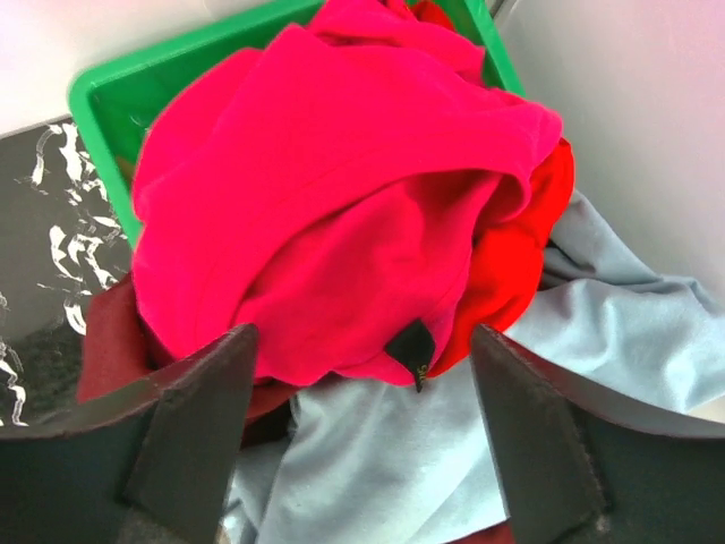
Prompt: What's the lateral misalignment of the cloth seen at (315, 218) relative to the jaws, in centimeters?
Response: Compared with the fingertips, the cloth seen at (315, 218) sits off to the side by 1.6 cm to the left.

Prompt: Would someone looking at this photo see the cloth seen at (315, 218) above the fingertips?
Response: Yes.

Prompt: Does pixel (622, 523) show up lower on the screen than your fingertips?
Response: Yes.

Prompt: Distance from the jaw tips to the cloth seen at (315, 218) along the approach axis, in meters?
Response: The cloth seen at (315, 218) lies ahead of the gripper tips, along the gripper axis, by 0.031 m.

